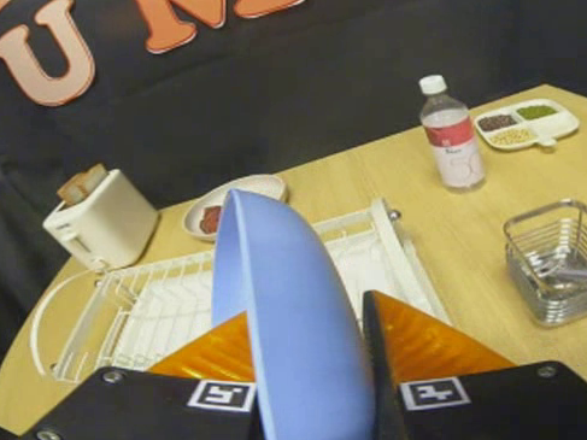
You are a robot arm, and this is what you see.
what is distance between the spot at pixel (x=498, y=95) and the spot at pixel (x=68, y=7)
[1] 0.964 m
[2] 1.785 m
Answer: 1
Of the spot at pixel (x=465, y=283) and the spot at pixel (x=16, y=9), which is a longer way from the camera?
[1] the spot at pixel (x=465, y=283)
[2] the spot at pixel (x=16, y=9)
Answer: 2
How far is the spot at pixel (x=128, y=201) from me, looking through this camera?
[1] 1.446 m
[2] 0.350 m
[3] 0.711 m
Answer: 3
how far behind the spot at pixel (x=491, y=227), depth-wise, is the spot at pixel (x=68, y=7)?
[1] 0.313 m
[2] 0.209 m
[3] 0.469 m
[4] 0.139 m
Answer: 2
